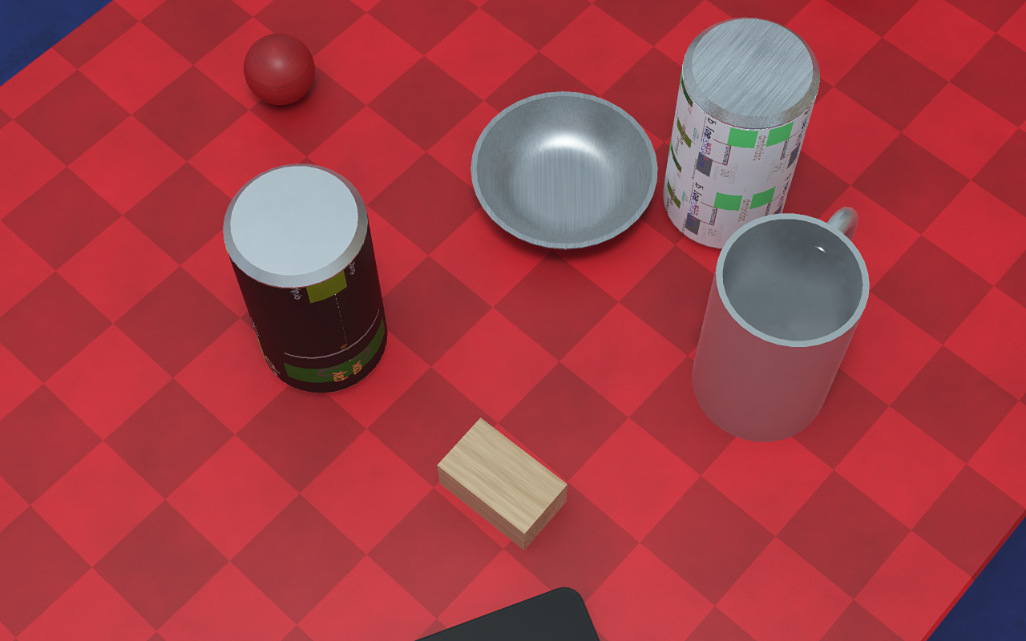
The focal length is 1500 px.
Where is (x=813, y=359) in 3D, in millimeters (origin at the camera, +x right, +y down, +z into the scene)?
(136, 18, 680)

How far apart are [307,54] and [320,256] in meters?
0.206

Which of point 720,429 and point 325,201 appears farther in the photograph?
point 720,429

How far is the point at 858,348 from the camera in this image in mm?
787

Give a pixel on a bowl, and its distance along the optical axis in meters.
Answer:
(563,170), 0.834 meters

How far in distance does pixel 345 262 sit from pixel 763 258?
0.204 metres

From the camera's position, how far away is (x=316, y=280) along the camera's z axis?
671 mm

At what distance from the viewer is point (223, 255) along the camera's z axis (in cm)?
81.5

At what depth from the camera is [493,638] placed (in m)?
0.709

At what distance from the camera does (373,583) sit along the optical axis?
0.730 metres

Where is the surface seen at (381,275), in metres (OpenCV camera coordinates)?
(-0.071, -0.024, 0.809)

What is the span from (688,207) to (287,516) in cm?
26.1

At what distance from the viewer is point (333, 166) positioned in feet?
2.759

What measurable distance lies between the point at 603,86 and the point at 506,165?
82mm

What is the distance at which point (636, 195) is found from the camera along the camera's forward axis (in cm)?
81.4

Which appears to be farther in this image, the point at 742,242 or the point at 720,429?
the point at 720,429

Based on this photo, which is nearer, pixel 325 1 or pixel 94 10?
pixel 325 1

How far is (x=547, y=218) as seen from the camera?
820 millimetres

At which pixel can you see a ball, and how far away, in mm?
(279, 69), 828 mm
